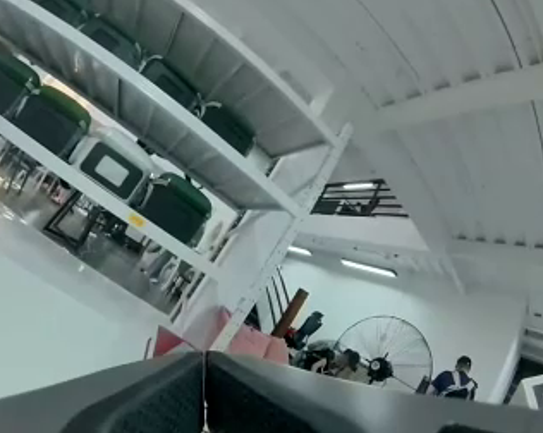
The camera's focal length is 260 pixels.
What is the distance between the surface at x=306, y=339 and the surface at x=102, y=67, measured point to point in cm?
About 579.0 centimeters apart.
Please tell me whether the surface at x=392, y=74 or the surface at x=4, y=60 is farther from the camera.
The surface at x=392, y=74, by depth.
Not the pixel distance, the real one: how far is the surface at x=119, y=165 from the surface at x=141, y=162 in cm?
Approximately 10.0 centimeters.
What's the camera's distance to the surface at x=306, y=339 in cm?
Looks like 540.3 centimeters.
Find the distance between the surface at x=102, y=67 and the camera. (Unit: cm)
That's 87.8 centimeters.
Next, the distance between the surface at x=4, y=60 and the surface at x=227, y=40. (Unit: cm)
I get 103.4 centimeters.
